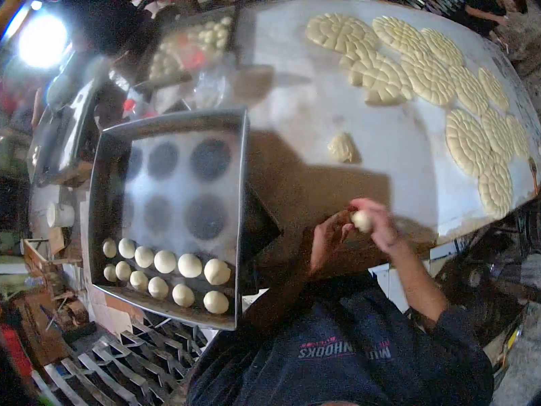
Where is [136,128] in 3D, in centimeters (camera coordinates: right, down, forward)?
(-34.4, -18.7, 42.5)

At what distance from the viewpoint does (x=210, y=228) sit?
38.5 centimetres

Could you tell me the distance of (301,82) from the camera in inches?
22.14

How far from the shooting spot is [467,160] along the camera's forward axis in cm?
46.3

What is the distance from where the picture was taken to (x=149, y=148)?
0.422 meters

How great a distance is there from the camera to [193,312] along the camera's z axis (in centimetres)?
35.1

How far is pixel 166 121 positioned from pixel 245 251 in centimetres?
35.3

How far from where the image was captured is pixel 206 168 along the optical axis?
1.321ft

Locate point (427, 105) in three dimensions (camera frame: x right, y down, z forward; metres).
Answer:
(0.535, -0.339, 0.503)

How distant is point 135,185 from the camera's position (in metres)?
0.419

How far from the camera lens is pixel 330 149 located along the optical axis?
0.523 meters

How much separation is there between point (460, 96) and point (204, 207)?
3.307 ft

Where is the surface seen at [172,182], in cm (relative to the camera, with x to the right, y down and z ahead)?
(-21.1, -4.3, 41.0)

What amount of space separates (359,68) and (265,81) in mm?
317

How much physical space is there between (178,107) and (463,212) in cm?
101.1

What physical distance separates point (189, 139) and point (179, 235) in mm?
205

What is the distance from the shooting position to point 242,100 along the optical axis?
575 millimetres

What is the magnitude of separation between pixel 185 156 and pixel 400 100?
650 millimetres
